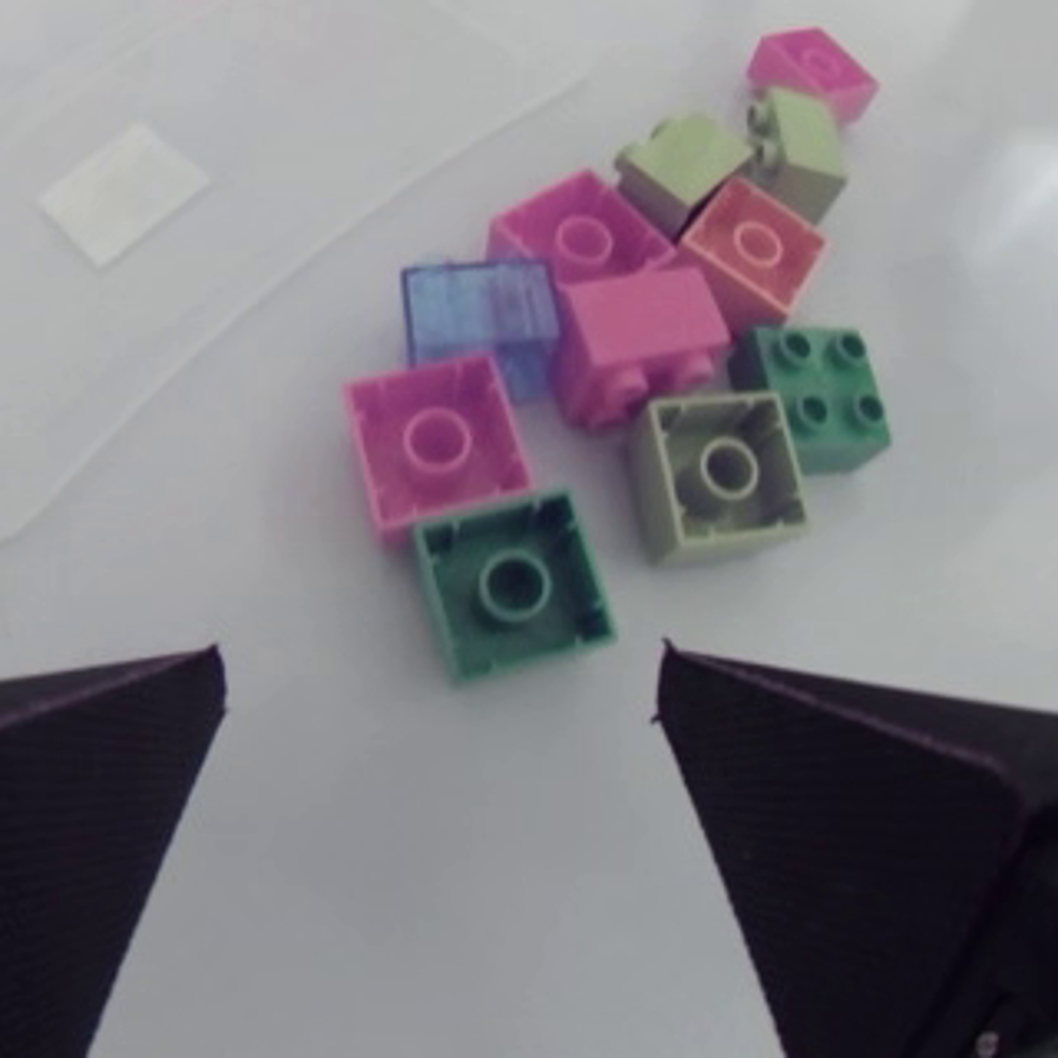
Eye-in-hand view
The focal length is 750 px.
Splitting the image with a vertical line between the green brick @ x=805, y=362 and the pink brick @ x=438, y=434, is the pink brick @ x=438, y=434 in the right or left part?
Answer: left
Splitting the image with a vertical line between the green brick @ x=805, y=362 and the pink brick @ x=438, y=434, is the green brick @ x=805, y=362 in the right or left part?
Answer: right
